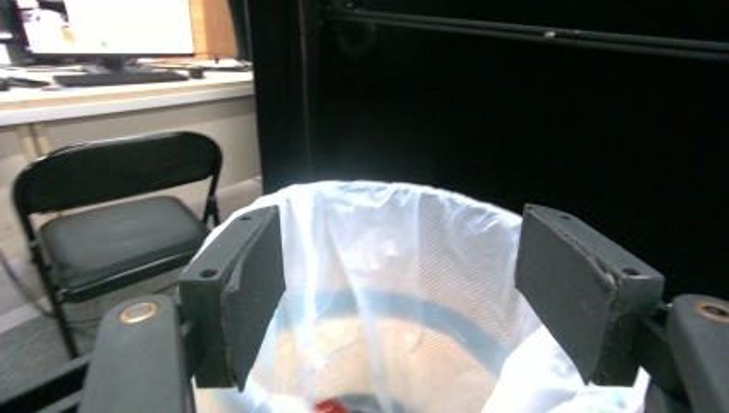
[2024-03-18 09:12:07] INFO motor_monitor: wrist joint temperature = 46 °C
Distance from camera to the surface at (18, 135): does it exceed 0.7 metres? Yes
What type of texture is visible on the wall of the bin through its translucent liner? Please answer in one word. Mesh
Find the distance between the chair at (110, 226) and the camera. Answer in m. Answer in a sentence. In this image, the depth of the chair at (110, 226) is roughly 1.094 metres.
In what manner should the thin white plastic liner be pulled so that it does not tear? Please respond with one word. Gently
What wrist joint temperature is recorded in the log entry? The recorded wrist joint temperature is 46 °C.
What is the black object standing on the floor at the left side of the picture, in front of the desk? It is a folding chair.
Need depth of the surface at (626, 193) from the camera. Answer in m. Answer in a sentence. The distance between the camera and the surface at (626, 193) comes out to 1.098 metres.
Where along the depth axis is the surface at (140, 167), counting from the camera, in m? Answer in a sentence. The camera sees the surface at (140, 167) at a depth of 0.877 metres.
